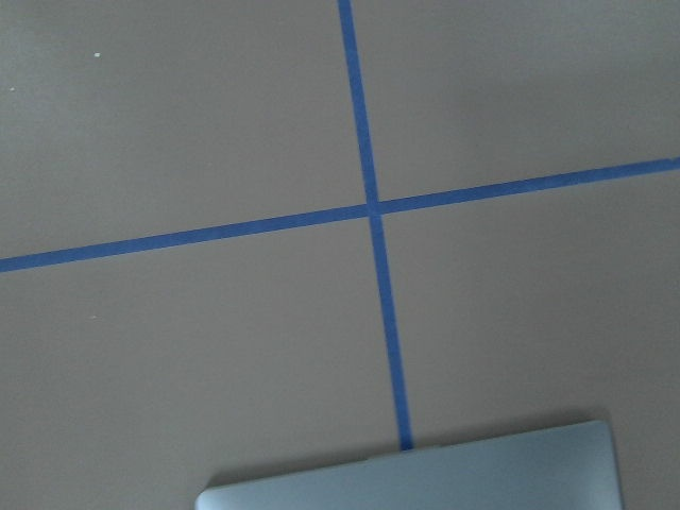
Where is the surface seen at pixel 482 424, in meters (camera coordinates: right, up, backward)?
(0.109, -0.128, -0.376)

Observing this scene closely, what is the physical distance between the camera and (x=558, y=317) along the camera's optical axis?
380 mm

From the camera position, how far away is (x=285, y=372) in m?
0.38

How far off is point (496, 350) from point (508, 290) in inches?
1.83

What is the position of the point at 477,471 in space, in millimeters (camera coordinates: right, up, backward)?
(102, -158, -364)

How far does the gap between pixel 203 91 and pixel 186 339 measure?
0.19m

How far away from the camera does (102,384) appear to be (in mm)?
374

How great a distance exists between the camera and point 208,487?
14.62 inches

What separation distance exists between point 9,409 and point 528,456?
39.3 cm

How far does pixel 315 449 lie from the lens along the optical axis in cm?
37.4

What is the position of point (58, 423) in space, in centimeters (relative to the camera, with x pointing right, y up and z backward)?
(-21.3, -12.6, -37.3)

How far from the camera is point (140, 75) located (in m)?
0.39

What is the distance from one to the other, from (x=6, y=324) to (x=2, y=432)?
0.269 ft

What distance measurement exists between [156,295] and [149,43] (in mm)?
198

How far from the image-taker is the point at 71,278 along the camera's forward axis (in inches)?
14.87

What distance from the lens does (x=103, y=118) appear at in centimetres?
38.3

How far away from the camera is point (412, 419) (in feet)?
1.23

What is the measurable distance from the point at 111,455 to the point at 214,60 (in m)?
0.31
